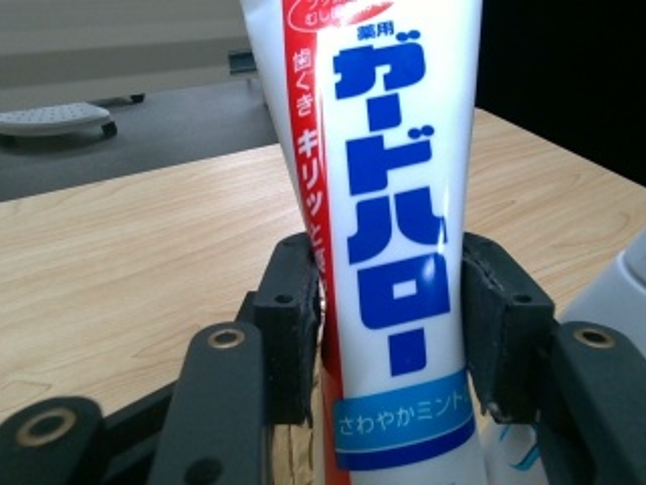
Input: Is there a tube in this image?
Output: yes
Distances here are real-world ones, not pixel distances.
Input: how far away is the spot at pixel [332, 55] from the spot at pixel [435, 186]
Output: 3.3 centimeters
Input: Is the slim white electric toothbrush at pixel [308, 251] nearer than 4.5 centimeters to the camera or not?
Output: slim white electric toothbrush not found
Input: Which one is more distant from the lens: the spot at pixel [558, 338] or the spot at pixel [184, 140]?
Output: the spot at pixel [184, 140]
